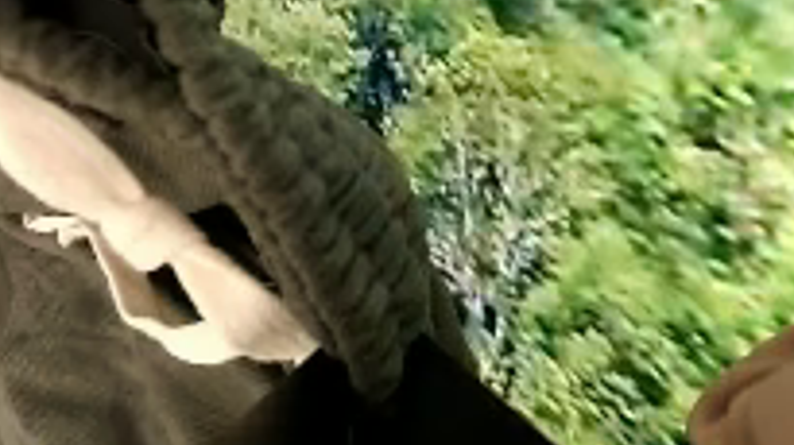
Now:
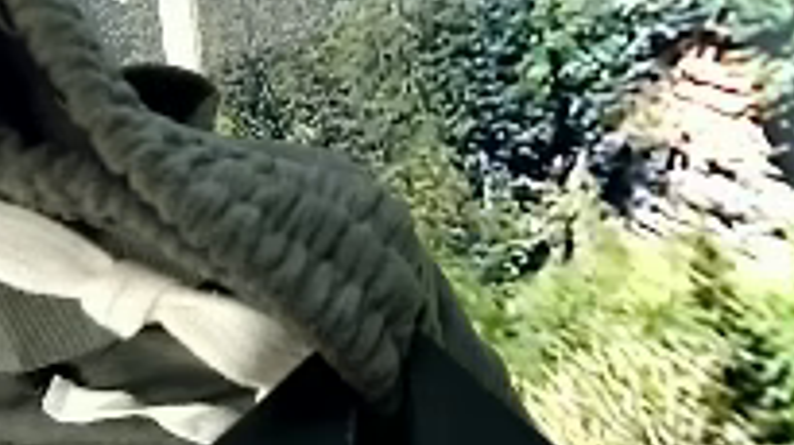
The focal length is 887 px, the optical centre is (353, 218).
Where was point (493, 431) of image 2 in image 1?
on the gripper
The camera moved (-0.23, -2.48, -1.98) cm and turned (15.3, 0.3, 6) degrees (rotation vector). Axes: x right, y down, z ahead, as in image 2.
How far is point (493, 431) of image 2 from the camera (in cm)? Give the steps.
Same point in image 1: it moves with the camera, so can't triangulate
Depth ≈ 11.6 cm
